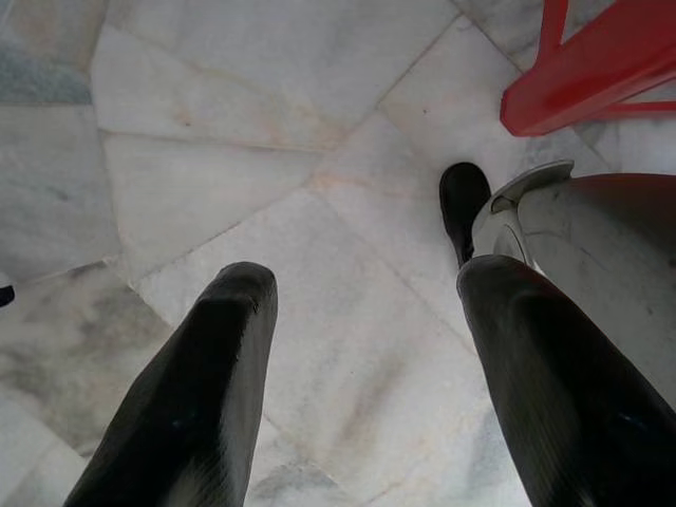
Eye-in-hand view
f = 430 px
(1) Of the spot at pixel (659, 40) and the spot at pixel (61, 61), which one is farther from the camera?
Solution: The spot at pixel (61, 61)
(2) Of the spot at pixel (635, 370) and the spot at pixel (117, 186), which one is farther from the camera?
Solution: The spot at pixel (117, 186)
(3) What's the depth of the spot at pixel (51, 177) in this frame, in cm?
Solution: 67.5 centimetres
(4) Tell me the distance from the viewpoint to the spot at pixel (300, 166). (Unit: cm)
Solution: 63.7 centimetres
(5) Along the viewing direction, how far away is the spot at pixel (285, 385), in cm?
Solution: 69.6 centimetres
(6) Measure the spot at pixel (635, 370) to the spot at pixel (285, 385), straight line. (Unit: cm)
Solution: 67.4 centimetres
